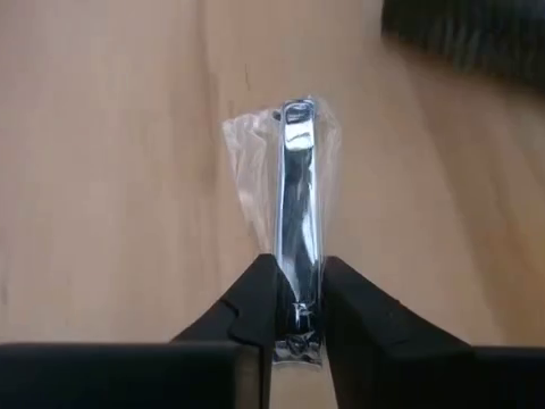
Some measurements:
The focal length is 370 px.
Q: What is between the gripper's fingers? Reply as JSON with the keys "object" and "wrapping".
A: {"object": "shiny silver nail clipper", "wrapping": "clear plastic"}
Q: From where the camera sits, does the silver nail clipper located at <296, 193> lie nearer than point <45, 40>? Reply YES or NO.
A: YES
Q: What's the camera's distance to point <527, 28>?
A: around 6.7 inches
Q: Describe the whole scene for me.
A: Two black gripper fingers reach in from the bottom of the view, on either side of a shiny metal item in a clear plastic wrapper. Behind it is a light brown surface with a wood grain. A dark, ridged object is partly visible in the top right corner.
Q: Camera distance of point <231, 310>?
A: around 2.7 inches
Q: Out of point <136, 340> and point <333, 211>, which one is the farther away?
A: point <333, 211>
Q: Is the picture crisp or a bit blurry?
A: A bit blurry overall
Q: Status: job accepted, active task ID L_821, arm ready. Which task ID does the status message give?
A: The active task ID is L_821.
